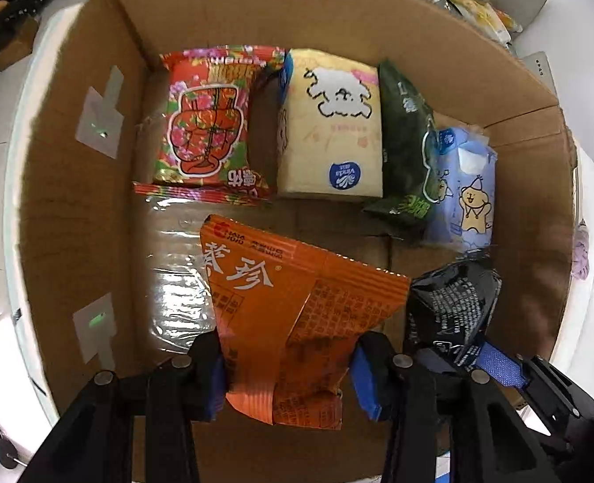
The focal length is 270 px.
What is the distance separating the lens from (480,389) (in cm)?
5.8

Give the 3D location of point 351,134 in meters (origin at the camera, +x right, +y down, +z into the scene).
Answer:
(0.032, -0.062, 0.145)

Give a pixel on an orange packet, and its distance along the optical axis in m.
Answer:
(295, 313), 0.084 m

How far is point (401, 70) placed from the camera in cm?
15.4

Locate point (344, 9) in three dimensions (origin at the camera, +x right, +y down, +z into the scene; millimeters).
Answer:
(26, -123, 103)

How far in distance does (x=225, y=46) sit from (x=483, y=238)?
0.242 m

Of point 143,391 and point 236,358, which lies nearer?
point 143,391

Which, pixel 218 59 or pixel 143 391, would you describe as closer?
pixel 143 391

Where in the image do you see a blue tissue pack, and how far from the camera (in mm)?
(462,189), 190 mm

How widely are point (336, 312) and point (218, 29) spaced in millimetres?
162

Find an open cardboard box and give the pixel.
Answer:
(79, 202)

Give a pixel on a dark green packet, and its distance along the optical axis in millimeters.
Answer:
[405,145], 153 millimeters

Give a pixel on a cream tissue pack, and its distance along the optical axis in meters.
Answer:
(330, 132), 0.142 meters

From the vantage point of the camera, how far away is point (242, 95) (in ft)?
0.448

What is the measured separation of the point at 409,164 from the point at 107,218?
7.34 inches

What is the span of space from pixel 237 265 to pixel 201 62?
13.4 cm

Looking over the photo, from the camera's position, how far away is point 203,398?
0.064 metres

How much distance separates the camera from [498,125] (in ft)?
0.646

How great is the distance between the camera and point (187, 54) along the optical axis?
13.3cm

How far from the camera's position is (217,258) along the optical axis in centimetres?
9.5

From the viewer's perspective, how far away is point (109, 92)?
0.347ft

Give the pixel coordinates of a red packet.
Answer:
[207,124]

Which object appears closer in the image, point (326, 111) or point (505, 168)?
point (326, 111)
